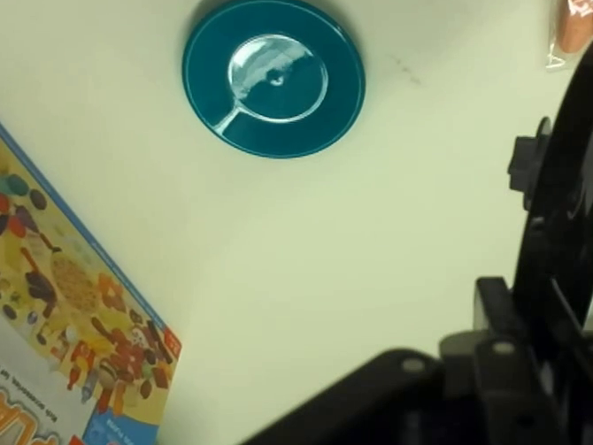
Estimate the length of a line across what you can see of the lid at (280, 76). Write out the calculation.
True size: about 9.8 cm
Edges: (183, 76), (364, 76)
Size in pixels = 364 - 183 = 181 px
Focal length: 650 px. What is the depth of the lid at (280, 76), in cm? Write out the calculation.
Depth = focal length * true size / size in pixels = 650 * 9.8 / 181 = 35.2 cm
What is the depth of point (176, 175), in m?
0.402
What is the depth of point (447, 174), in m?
0.408
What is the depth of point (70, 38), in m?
0.348
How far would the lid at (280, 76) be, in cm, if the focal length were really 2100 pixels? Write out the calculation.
Depth = focal length * true size / size in pixels = 2100 * 9.8 / 181 = 113.7 cm
